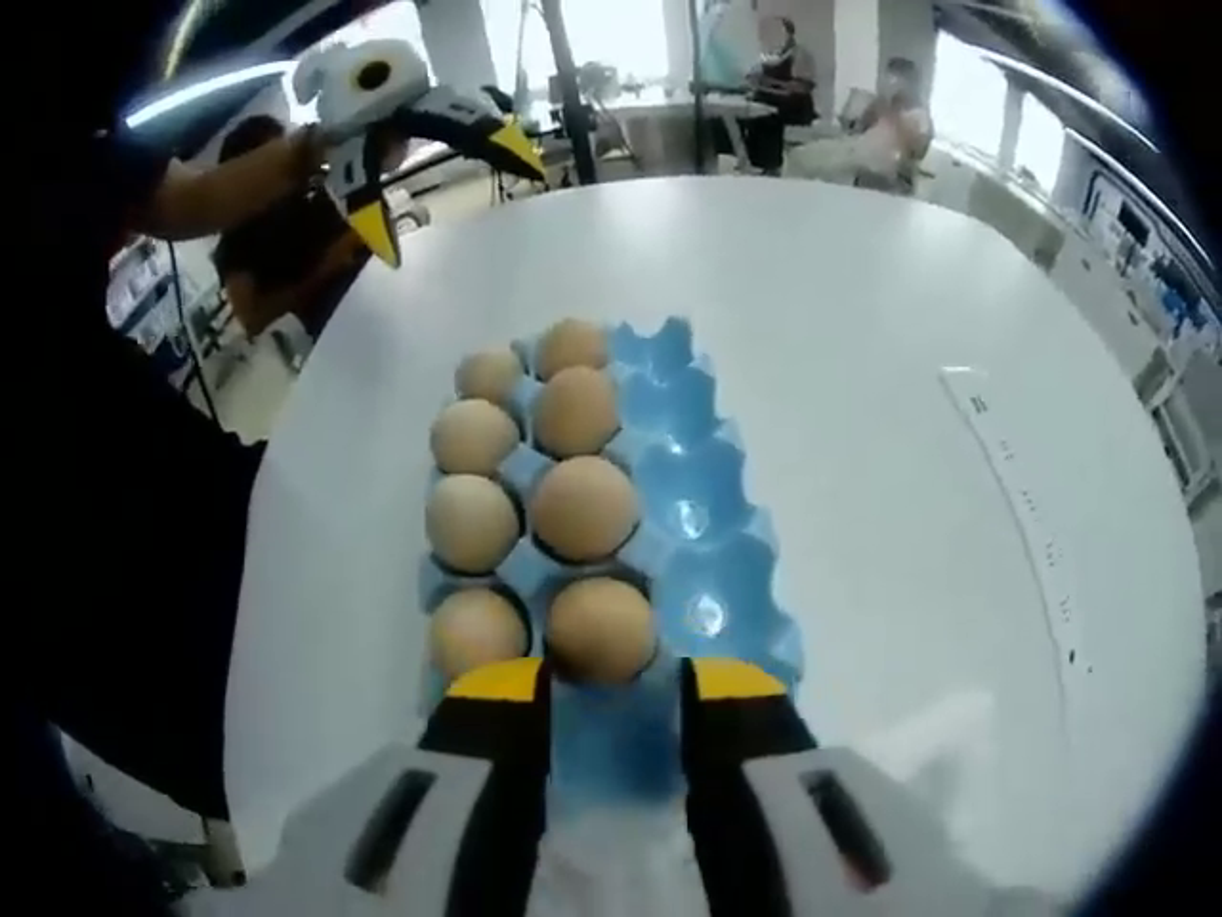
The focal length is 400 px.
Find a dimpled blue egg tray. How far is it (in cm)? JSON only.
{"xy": [697, 554], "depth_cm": 15.2}
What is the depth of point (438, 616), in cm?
13.0
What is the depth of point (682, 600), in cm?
14.3
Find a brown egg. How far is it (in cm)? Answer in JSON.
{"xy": [600, 619], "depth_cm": 11.8}
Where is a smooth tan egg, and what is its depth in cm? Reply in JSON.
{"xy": [472, 526], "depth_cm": 14.4}
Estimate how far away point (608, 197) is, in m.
0.433
